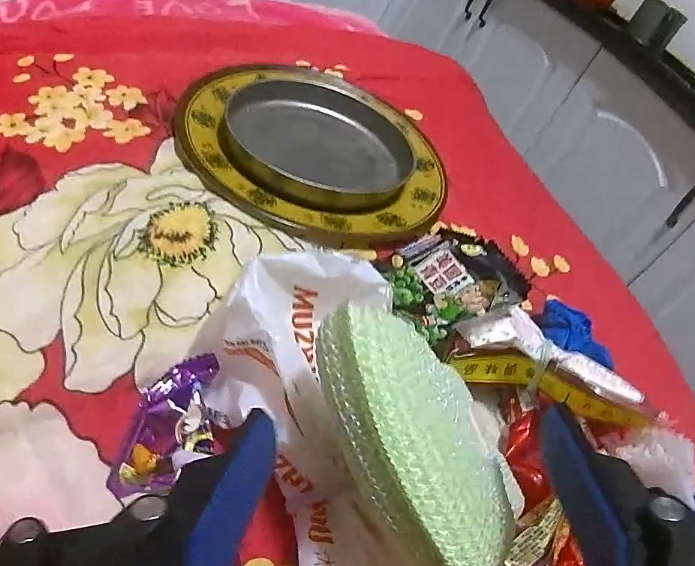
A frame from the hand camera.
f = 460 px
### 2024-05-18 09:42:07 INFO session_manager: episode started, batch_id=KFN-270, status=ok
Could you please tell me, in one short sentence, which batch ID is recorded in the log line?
The recorded batch ID is KFN-270.

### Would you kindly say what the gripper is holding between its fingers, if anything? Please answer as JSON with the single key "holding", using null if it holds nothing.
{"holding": null}

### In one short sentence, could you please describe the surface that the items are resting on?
The items are resting on a red cloth with a large floral pattern.

### Please compare the soft green sponge @ (x=410, y=449) and the surface at (x=82, y=376) and say which is nearer to the camera.
the soft green sponge @ (x=410, y=449)

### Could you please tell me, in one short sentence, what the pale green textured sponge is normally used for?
It is normally used for scrubbing and cleaning things such as dishes.

